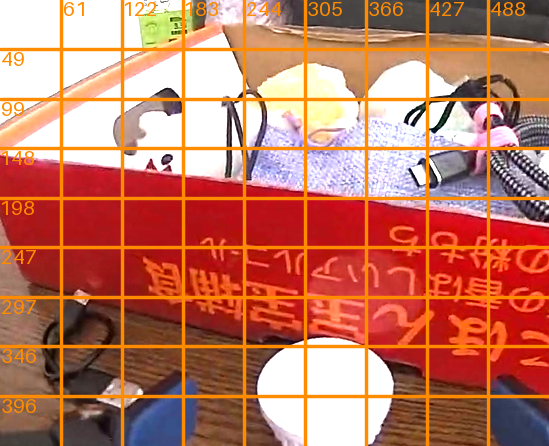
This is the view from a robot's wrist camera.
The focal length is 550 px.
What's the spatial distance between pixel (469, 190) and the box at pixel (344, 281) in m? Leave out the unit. 0.07
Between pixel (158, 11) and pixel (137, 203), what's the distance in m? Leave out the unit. 0.53
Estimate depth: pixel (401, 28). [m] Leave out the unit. 0.51
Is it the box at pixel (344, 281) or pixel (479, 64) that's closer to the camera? box at pixel (344, 281)
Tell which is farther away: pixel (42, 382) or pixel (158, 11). pixel (158, 11)
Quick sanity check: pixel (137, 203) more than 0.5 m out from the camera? no
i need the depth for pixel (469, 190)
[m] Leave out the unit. 0.20
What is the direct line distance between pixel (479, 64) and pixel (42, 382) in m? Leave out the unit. 0.31
